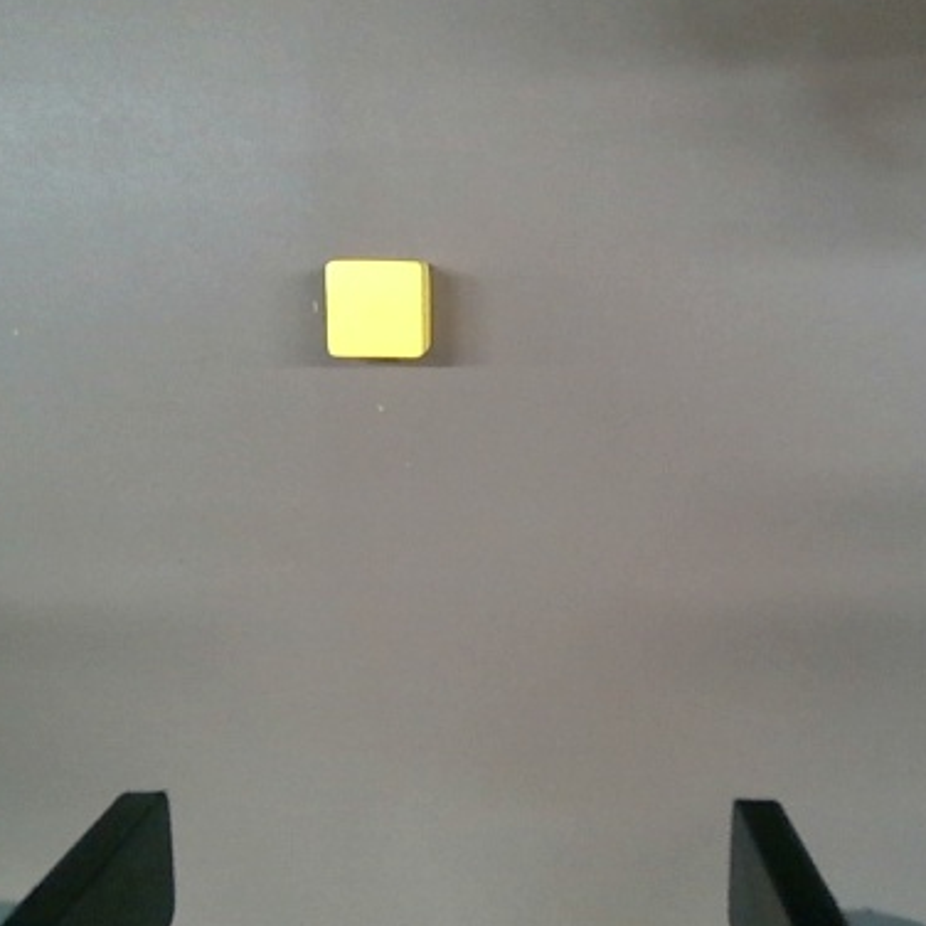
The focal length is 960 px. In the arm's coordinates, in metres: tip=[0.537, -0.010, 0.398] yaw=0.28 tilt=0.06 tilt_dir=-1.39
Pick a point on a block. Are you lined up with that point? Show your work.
Block: pixel (380, 309)
Where the gripper would land: (502, 455)
Gap right in the picture ≈ -0.061 m
Gap up in the picture ≈ 0.086 m
Picture right, in the arm's axes = (cos(yaw), sin(yaw)) = (cos(0.28), sin(0.28)) = (0.961, 0.276)
Picture up, in the arm's axes = (-sin(yaw), cos(yaw)) = (-0.276, 0.961)
Move = gap right * picture right + gap up * picture up = -0.061 * (0.961, 0.276) + 0.086 * (-0.276, 0.961) = (-0.082, 0.066) m
Goal = tip + move = (0.537, -0.010) + (-0.082, 0.066) = (0.455, 0.056) m
Length of the move = sqrt((-0.082)^2 + 0.066^2) = 0.105 m
Lined up (within 0.02 m)? 0.105 >= 0.02, so no
